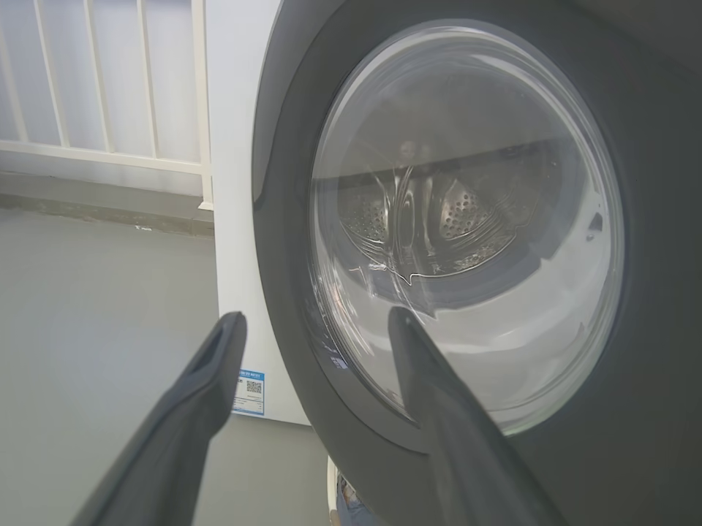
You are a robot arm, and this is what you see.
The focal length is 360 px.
<question>Where along the depth axis is the point at x=104, y=320, counting from the camera (cm)? Just the number.</question>
<answer>84.4</answer>
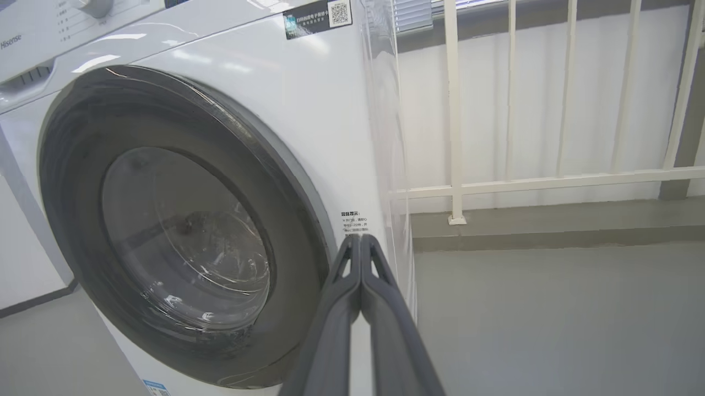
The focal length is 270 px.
<question>Where along the depth axis is the washing machine @ x=309, y=110, counting from the camera (cm)? Just the number.</question>
<answer>27.9</answer>
